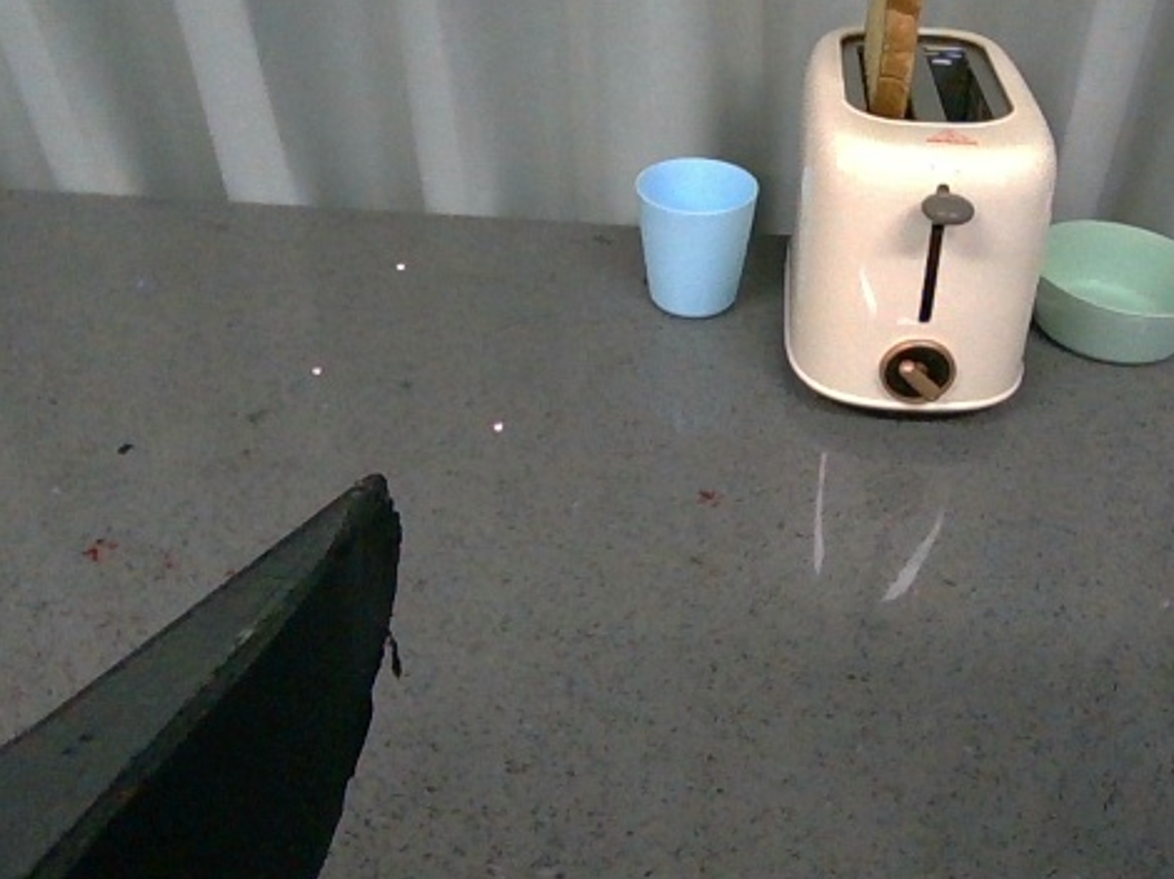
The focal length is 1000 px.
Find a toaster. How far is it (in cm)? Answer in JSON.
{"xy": [925, 208], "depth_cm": 46.9}
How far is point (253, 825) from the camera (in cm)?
7.4
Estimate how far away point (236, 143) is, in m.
0.736
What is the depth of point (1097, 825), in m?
0.358
